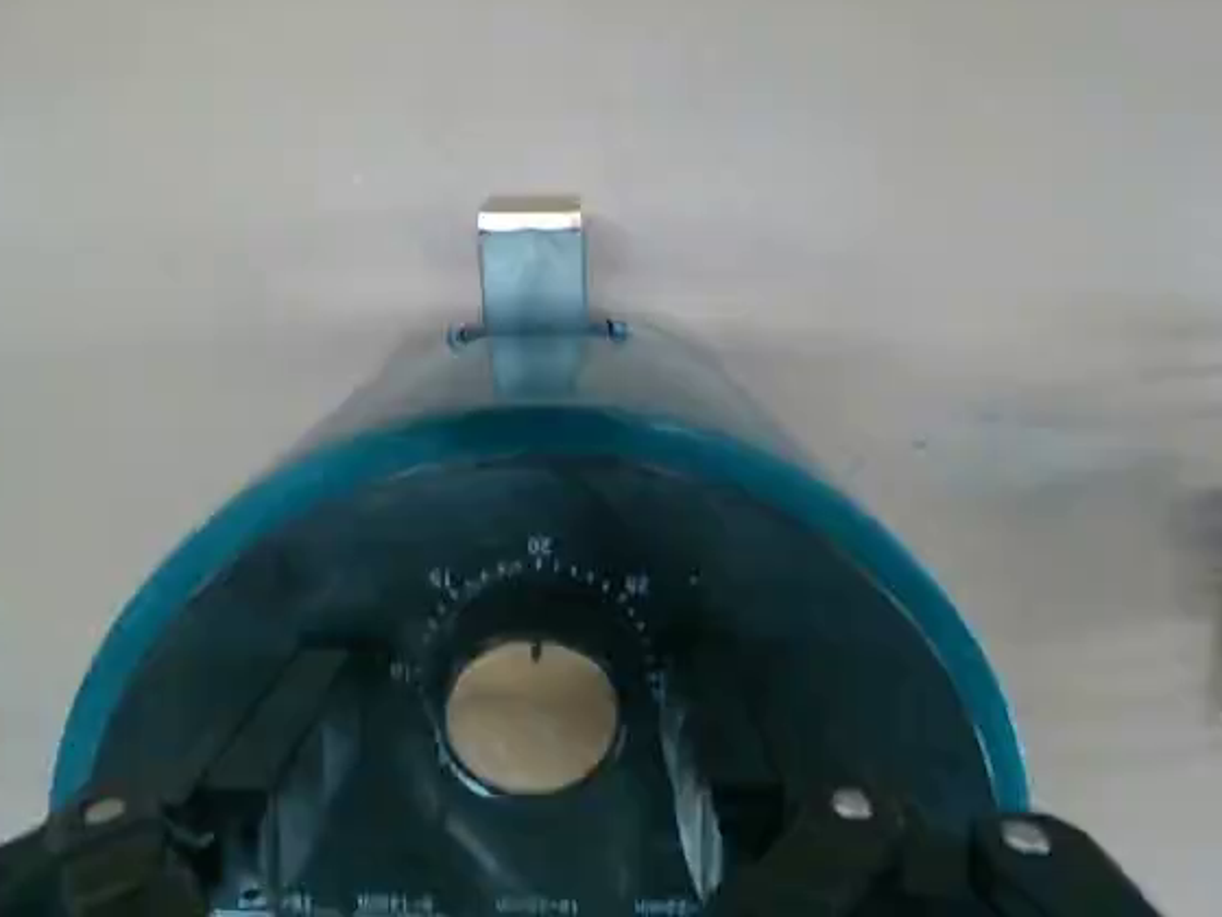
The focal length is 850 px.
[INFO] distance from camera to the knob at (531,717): 15 centimeters.
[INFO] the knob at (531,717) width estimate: 3 centimeters.
